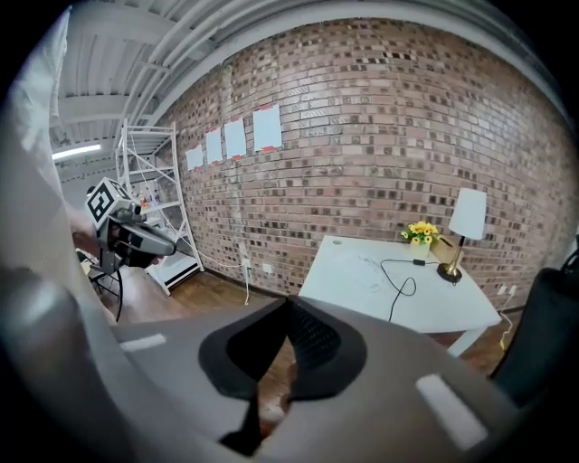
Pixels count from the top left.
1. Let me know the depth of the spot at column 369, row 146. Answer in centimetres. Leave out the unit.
62.6
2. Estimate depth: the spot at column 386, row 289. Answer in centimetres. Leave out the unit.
40.7
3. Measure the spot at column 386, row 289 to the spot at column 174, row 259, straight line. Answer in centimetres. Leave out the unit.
247.6
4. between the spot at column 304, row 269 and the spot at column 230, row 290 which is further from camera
spot at column 230, row 290
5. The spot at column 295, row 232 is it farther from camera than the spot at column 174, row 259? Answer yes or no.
No
